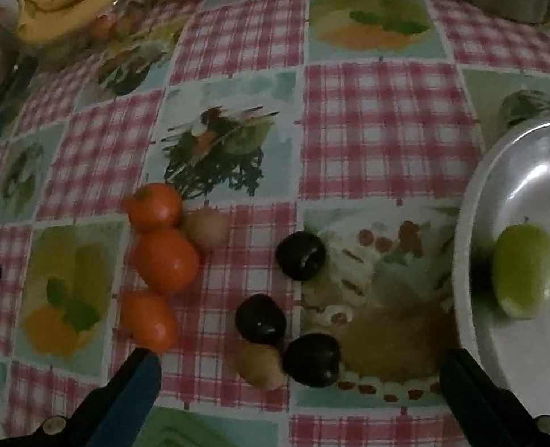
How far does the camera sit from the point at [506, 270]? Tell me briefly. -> The camera is 14.4 centimetres from the point at [506, 270].
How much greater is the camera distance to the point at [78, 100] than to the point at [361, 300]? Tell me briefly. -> 14.3 centimetres more distance.
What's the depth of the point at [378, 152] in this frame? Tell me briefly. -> Approximately 21.7 centimetres.
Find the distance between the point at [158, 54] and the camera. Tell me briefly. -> That's 32.0 centimetres.
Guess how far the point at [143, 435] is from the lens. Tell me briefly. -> Looks like 17.8 centimetres.
